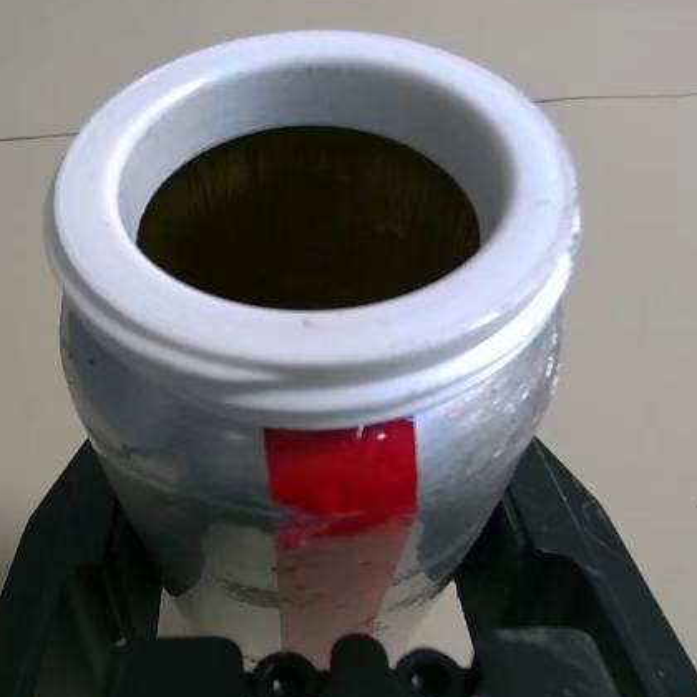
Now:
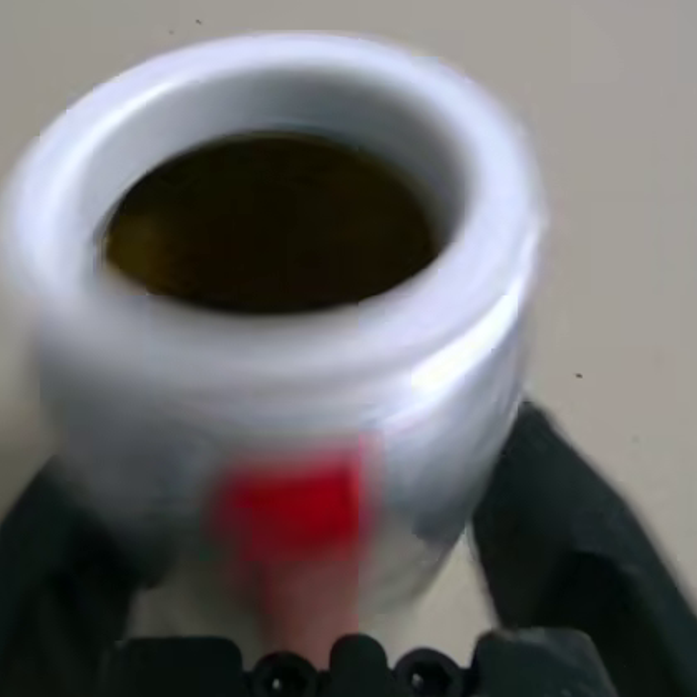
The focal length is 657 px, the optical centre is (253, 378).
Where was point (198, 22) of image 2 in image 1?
hidden
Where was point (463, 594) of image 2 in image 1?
hidden
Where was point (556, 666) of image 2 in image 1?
on the gripper
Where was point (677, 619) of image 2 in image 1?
on the gripper
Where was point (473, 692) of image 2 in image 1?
on the gripper
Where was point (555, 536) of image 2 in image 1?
on the gripper
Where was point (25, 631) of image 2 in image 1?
on the gripper
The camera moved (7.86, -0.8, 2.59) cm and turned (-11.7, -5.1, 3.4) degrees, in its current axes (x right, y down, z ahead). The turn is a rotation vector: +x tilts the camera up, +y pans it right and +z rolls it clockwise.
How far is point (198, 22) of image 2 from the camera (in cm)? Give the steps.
Same point in image 1: hidden, so can't triangulate
Estimated depth ≈ 29.9 cm
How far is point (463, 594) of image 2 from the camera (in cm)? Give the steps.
Same point in image 1: hidden, so can't triangulate
Estimated depth ≈ 15.5 cm
